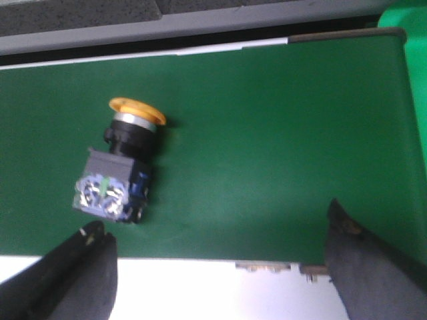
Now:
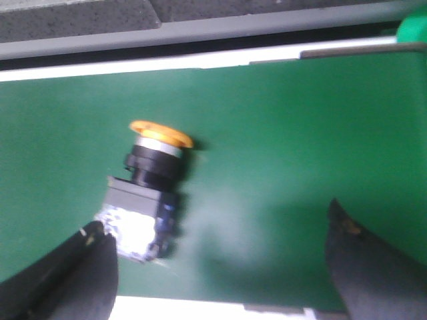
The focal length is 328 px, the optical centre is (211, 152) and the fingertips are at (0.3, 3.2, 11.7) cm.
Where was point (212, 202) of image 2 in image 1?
[184, 174]
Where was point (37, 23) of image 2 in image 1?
[47, 14]
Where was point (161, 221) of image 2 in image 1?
[136, 187]
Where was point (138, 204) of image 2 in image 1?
[115, 171]
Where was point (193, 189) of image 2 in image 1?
[167, 162]
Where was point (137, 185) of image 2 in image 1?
[115, 154]
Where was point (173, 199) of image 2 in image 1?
[148, 170]
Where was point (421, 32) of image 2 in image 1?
[400, 23]
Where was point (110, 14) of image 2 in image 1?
[115, 5]
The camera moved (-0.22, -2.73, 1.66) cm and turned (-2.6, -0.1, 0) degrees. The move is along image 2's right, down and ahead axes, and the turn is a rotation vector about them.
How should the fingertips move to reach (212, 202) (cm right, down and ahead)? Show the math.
Same point in image 1: (184, 174)
Lens distortion: small
Without the rotation = (184, 174) rotated by (2.6, 0.1, 0) degrees = (185, 159)
Parallax in y = 159 - 202 = -43 px
Pixels from centre = 159 - 152 = 7 px
Depth = (focal length * move down - pixels from centre * move ahead) / parallax = (328 * (-2.73) - 7 * 1.66) / (-43) = (-895.44 - 11.62) / (-43) = -907.06 / (-43) = 21.1 cm
Right of the camera = (x - centre x) * depth / focal length = (212 - 211) * 21.1 / 328 = 0.1 cm
Down from the camera = (y - centre y) * depth / focal length = (202 - 152) * 21.1 / 328 = 3.2 cm
From the fingertips = (right, down, depth) - fingertips = (0.1, 3.2, 21.1) - (0.3, 3.2, 11.7) = (-0.2, 0.0, 9.4) cm
Would closing now pinch that exact spot? no
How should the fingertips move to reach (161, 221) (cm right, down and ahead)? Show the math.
Same point in image 1: (136, 187)
Lens distortion: small
Without the rotation = (136, 187) rotated by (2.6, 0.1, 0) degrees = (137, 172)
Parallax in y = 172 - 221 = -49 px
Pixels from centre = 172 - 152 = 20 px
Depth = (focal length * move down - pixels from centre * move ahead) / parallax = (328 * (-2.73) - 20 * 1.66) / (-49) = (-895.44 - 33.2) / (-49) = -928.64 / (-49) = 19.0 cm
Right of the camera = (x - centre x) * depth / focal length = (161 - 211) * 19.0 / 328 = -2.9 cm
Down from the camera = (y - centre y) * depth / focal length = (221 - 152) * 19.0 / 328 = 4.0 cm
From the fingertips = (right, down, depth) - fingertips = (-2.9, 4.0, 19.0) - (0.3, 3.2, 11.7) = (-3.2, 0.8, 7.3) cm
Would closing now pinch that exact spot? no
